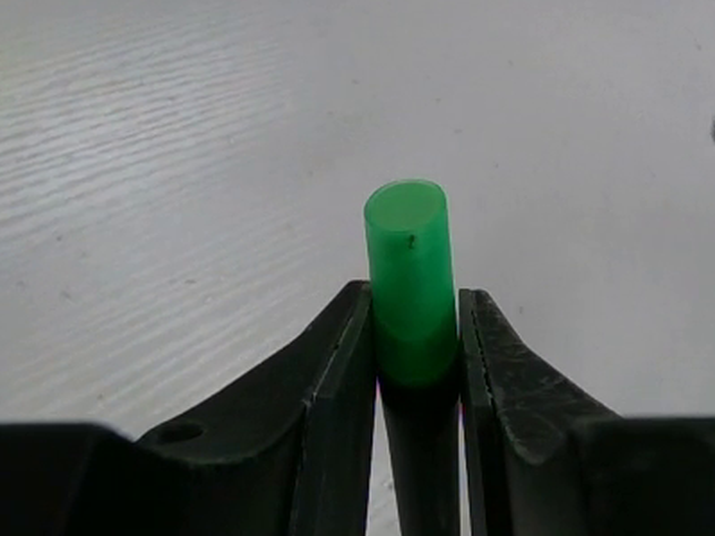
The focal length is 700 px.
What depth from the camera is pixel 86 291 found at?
23.8cm

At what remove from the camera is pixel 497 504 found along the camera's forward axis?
0.104 ft

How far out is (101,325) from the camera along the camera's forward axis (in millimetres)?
239

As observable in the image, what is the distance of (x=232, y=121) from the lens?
0.897ft

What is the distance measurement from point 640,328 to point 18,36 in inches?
12.55

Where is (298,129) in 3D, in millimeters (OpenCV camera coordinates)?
(-24, -56, 287)

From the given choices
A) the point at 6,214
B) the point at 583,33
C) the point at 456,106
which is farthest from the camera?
the point at 583,33

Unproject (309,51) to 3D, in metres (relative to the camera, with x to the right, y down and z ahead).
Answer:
(-0.020, -0.092, 0.296)

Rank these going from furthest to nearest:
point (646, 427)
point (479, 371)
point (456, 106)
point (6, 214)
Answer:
point (456, 106), point (6, 214), point (479, 371), point (646, 427)

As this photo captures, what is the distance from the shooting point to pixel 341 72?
302mm

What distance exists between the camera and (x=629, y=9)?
0.42 m

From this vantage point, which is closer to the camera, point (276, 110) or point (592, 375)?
point (276, 110)

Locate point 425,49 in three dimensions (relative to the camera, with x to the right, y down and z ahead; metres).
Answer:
(0.033, -0.105, 0.329)

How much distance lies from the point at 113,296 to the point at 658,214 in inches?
12.06

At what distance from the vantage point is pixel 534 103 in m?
0.36

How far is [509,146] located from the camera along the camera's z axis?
1.137 ft

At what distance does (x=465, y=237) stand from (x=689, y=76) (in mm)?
243

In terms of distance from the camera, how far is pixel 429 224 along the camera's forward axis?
12.2 centimetres

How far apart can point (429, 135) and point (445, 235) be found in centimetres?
20.5

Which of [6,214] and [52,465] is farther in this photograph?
[6,214]

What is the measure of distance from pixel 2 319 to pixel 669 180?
0.36m

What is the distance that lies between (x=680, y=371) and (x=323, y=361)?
1.127ft

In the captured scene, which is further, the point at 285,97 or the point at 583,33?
the point at 583,33
